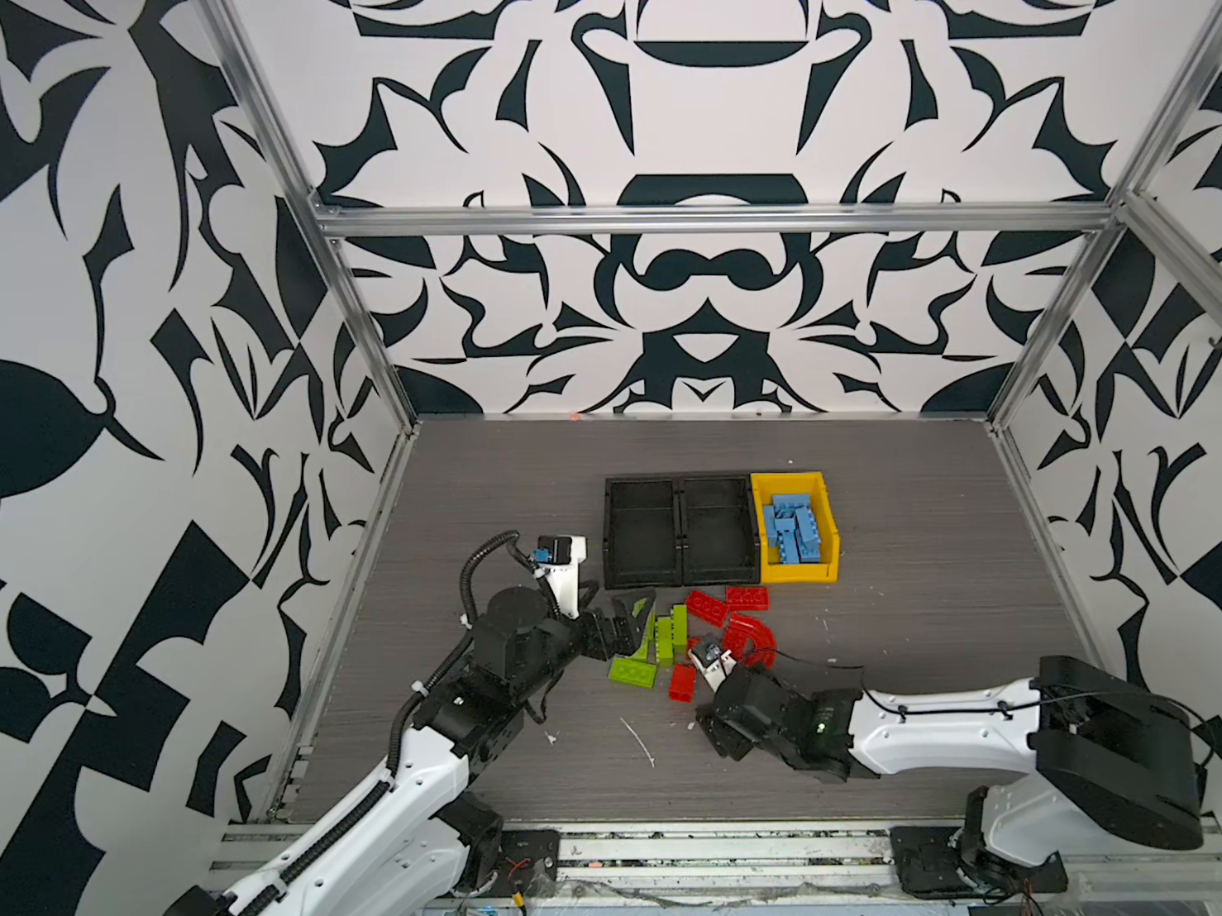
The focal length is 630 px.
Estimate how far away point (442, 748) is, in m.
0.548
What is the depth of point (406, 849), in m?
0.593
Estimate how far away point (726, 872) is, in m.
0.755
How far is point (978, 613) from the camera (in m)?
0.984
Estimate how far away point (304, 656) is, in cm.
94.6
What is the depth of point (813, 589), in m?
1.006
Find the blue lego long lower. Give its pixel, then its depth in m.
(781, 527), 1.029 m
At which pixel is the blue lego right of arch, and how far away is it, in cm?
(809, 549), 102.4 cm
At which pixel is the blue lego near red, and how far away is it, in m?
(805, 526), 1.016 m
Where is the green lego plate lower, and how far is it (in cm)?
(627, 671), 90.7 cm
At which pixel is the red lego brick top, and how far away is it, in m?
(738, 598), 0.973 m
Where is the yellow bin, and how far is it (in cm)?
(773, 571), 97.8 cm
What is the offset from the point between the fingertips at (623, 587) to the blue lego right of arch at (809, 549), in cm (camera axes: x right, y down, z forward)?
28.3, -2.4, 23.5
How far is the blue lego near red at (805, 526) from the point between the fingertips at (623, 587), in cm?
36.2
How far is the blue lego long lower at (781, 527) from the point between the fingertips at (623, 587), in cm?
34.4
